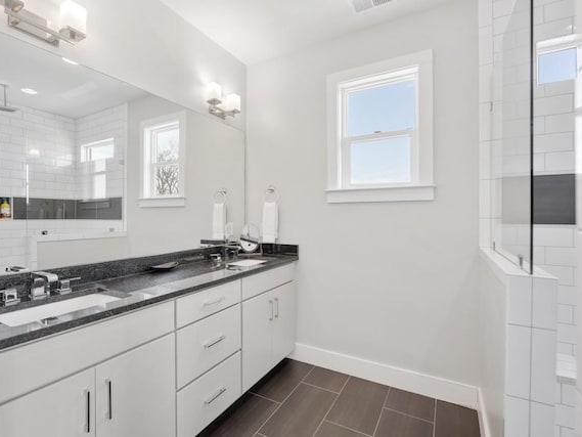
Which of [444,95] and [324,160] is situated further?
[324,160]

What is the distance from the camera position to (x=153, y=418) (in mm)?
1342

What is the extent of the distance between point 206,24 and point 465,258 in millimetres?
2536

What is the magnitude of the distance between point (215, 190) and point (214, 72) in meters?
1.00

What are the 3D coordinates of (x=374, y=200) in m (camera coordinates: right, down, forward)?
(0.63, -0.14, 2.29)

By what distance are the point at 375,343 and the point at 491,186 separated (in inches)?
53.5

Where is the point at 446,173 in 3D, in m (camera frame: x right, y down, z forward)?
(1.06, -0.31, 2.08)

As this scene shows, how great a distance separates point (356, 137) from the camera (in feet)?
8.01

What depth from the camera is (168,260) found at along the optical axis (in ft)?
7.07

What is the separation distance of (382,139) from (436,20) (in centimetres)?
85

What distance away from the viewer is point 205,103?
246cm

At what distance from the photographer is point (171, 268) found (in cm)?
201

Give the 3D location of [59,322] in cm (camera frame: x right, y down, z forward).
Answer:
(-80, 36, 101)

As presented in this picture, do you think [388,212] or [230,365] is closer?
[230,365]

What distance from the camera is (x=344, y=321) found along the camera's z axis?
242 centimetres

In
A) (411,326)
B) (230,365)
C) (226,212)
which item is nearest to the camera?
(230,365)

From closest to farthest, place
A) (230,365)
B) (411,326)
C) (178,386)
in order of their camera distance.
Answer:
(178,386)
(230,365)
(411,326)

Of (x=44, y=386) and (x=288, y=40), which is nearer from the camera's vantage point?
(x=44, y=386)

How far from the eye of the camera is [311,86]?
2559 mm

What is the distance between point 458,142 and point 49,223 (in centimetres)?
247

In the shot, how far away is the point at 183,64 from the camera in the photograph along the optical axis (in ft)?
7.40

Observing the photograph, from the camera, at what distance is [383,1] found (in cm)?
204

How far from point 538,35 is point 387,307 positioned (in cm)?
176
